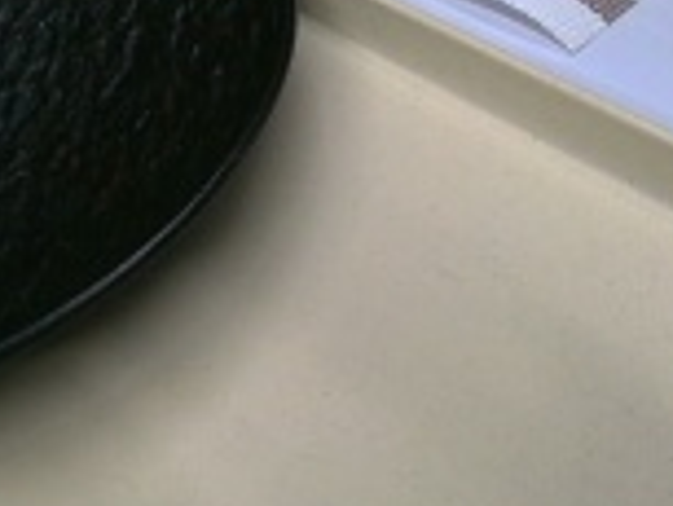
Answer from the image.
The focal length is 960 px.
[request] How long would a straight line from the point at (x=301, y=314) to the tray at pixel (x=494, y=231) be in inches? Tell me briefly.
[reply] Going straight from the point at (x=301, y=314) to the tray at pixel (x=494, y=231) covers 1.6 in.
[request] Where along the depth axis is the point at (x=301, y=314), counting from the camera in inches? Tell me briefly.
[reply] Relative to the camera, the point at (x=301, y=314) sits at a depth of 7.0 in.
[request] Please tell me the depth of the point at (x=213, y=143) as seen from the camera. (in inches) Tell me briefly.
[reply] In camera coordinates, the point at (x=213, y=143) has a depth of 7.4 in.
[request] For this image, is the tray at pixel (x=494, y=231) less than 20 in away from the camera?
[reply] yep
